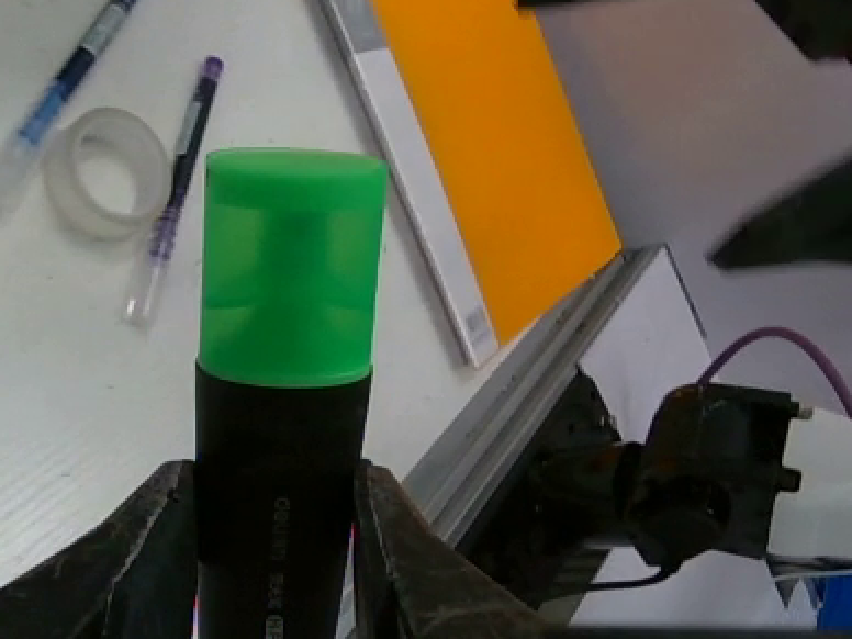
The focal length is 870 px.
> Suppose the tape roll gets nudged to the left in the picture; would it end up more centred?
no
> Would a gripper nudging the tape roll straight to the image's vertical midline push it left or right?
right
